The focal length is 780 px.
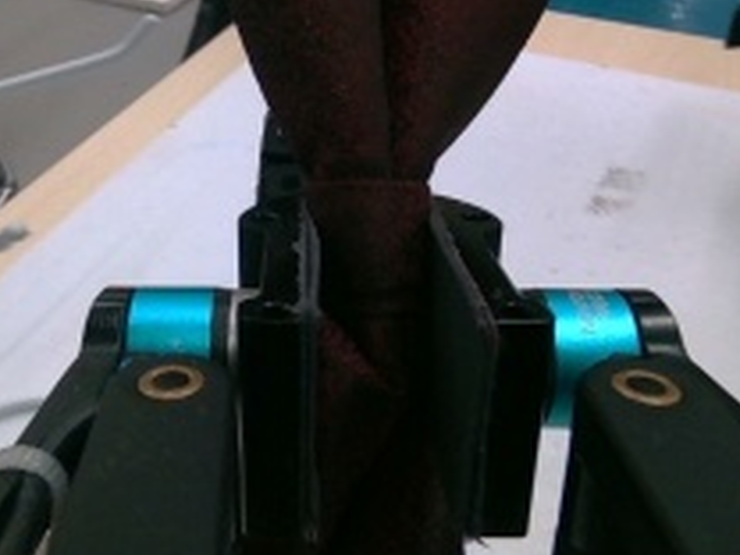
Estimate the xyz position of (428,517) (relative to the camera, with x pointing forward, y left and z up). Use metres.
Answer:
(0.104, -0.007, -0.031)

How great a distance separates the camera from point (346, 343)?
0.326 feet

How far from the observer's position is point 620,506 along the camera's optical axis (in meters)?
0.068

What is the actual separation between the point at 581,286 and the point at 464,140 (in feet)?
0.466

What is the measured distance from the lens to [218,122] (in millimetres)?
537

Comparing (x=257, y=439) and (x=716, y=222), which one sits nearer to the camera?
(x=257, y=439)

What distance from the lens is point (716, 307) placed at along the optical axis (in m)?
0.412

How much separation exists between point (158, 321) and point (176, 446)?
2.4 centimetres

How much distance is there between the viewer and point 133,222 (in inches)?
18.12

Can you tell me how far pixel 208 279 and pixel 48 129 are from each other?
1423 millimetres

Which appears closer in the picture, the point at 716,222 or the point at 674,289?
the point at 674,289

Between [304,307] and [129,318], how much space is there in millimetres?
20

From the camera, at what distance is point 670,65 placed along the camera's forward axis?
0.598 m

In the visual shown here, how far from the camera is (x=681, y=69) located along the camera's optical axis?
595mm

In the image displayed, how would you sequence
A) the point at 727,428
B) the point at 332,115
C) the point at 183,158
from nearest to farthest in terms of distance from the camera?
1. the point at 727,428
2. the point at 332,115
3. the point at 183,158

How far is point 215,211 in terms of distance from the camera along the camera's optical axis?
1.532ft

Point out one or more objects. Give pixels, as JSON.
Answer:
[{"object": "bow tie", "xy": [389, 26]}]

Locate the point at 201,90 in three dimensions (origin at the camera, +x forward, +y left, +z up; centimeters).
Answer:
(58.8, 13.3, 14.7)
